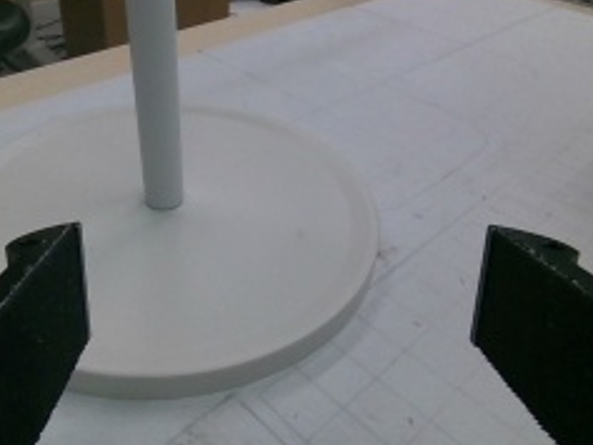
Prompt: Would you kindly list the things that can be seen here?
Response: There is a round white base with a pole, two dark gripper fingers, a pale surface marked with lines, and a brown object in the background.

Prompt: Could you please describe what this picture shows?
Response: A gripper's two dark fingers are open above a pale, marked work surface, where a round white base with an upright pole stands.

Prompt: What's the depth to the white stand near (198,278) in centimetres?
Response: 22.3 centimetres

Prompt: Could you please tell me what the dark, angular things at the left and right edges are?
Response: The gripper's fingers

